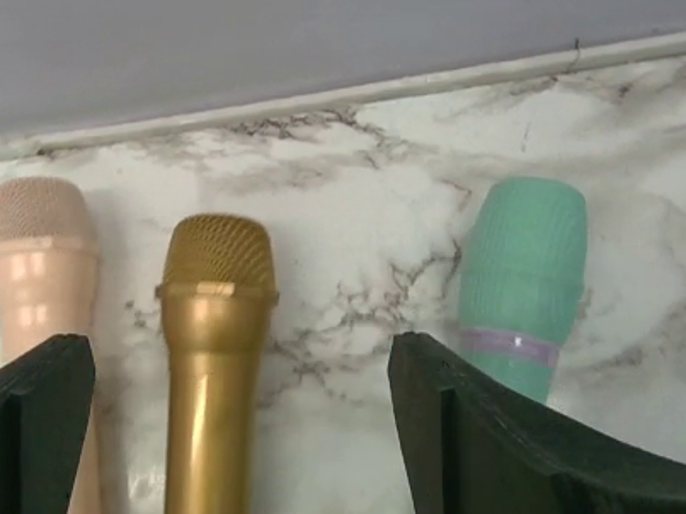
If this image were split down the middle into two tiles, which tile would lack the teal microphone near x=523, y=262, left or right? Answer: left
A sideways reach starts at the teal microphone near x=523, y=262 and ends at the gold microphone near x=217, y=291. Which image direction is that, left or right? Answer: left
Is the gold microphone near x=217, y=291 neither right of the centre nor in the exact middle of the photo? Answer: yes
